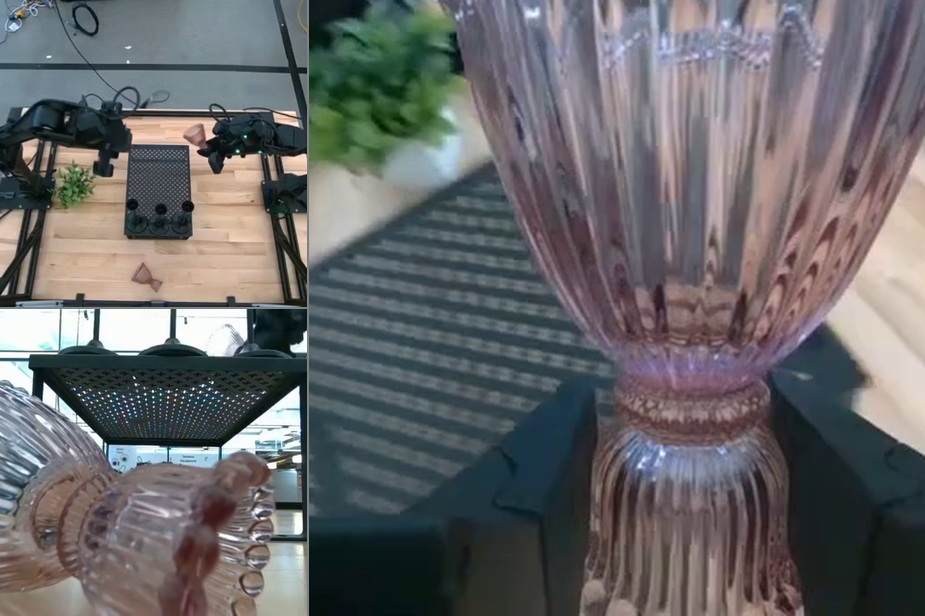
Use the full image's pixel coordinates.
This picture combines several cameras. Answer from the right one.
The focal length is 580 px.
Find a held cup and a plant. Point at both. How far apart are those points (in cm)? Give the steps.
Held cup: pixel (691, 190), depth ≈ 6.7 cm
Plant: pixel (371, 83), depth ≈ 43.1 cm
Gap in the image plane ≈ 24.7 cm
Depth gap = 43.1 - 6.7 = 36.4 cm
Distance = sqrt(gap in the image plane^2 + depth gap^2) = sqrt(24.7^2 + 36.4^2) = 44.0 cm
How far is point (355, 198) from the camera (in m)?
0.559
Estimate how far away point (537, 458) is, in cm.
7.0
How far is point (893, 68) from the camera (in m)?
0.064
